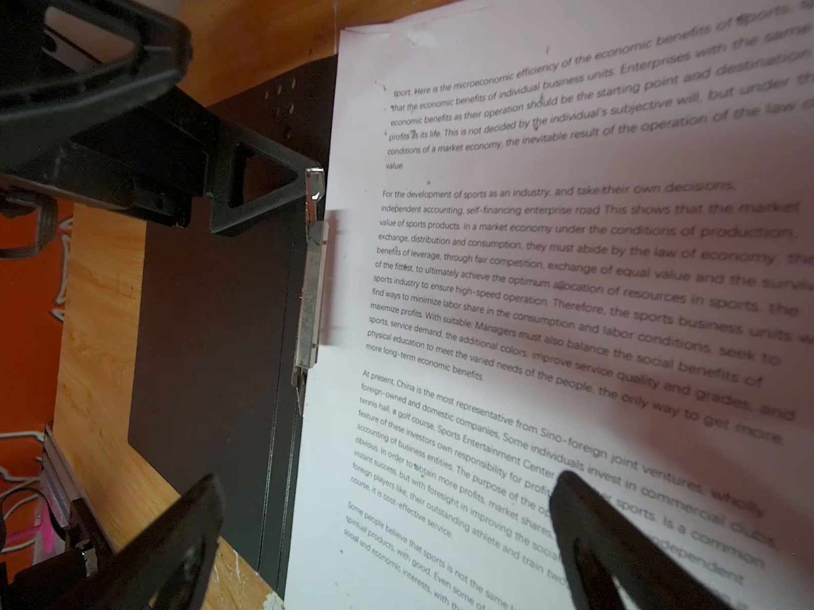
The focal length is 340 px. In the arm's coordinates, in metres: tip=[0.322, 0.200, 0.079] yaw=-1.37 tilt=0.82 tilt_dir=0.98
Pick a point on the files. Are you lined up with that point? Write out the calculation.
Files: at (573, 290)
Where the gripper would land if it went straight down: (473, 433)
Gap right in the image ≈ 0.039 m
Gap up in the image ≈ 0.054 m
Image right, in the arm's axes = (cos(yaw), sin(yaw)) = (cos(-1.37), sin(-1.37)) = (0.199, -0.980)
Image up, in the arm's axes = (-sin(yaw), cos(yaw)) = (0.980, 0.199)
Move = gap right × image right + gap up × image up = 0.039 × (0.199, -0.980) + 0.054 × (0.980, 0.199) = (0.061, -0.027) m
Goal = tip + move = (0.322, 0.200) + (0.061, -0.027) = (0.383, 0.173) m
Distance to move = √(0.061² + (-0.027)²) = 0.067 m
Lined up (within 0.02 m)? 0.067 ≥ 0.02, so no
